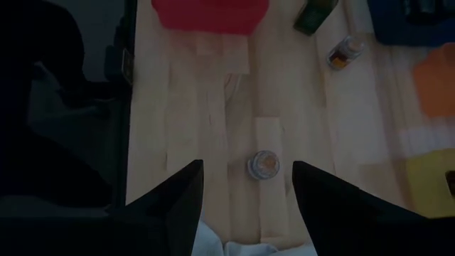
Query: Sweeping a ruler's edge top-to-bottom across the picture, which object does it meet first, the small jar @ (348, 50) or the green-lidded jar @ (316, 11)?
Result: The green-lidded jar
Query: Which way should the camera pan to push the small jar @ (348, 50) further from the centre of the view, left or right?
Result: Left
